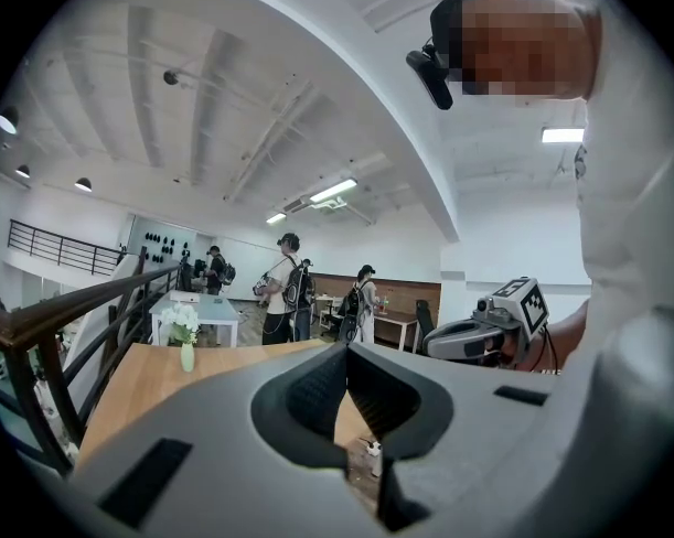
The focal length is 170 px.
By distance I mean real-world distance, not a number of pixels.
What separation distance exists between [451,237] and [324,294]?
3.63 m

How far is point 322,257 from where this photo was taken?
5.20 meters

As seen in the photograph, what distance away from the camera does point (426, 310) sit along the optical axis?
2497 mm

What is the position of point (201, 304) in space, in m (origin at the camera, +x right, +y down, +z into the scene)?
(-1.495, 0.405, 1.538)

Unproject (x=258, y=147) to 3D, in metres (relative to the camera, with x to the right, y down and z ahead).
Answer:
(-1.425, -2.177, 2.422)

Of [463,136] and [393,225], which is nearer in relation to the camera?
[463,136]

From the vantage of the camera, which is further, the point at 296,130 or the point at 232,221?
the point at 232,221

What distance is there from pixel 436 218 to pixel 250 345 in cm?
326.2

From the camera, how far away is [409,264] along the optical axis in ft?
10.67

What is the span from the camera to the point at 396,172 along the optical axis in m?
2.62

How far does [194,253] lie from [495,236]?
8918 millimetres

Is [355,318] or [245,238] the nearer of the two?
[355,318]

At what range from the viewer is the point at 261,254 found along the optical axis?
228.31 inches

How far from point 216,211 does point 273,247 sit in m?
2.43

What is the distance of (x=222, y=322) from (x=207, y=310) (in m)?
0.30

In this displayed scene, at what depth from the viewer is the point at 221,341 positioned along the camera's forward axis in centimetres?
225.5

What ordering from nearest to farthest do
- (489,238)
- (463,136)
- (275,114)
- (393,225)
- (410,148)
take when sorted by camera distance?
(410,148), (463,136), (275,114), (489,238), (393,225)

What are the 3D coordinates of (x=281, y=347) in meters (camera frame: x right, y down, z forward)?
(-0.358, 0.513, 1.002)

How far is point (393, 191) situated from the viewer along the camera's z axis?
3.10 meters

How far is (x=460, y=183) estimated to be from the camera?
2365mm

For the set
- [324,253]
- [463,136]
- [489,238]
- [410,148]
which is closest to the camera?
[410,148]

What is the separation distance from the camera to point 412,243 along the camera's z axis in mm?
3257

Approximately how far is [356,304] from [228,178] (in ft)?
15.64
